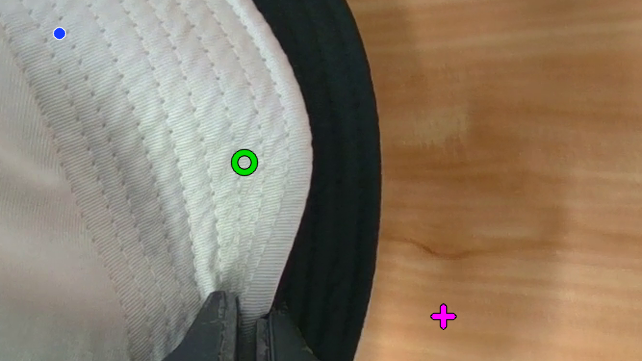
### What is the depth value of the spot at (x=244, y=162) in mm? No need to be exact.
144

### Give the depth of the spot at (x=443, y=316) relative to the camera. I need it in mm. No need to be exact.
232

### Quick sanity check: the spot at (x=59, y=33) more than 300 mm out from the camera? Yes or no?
No.

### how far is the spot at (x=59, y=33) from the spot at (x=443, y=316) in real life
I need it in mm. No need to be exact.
161

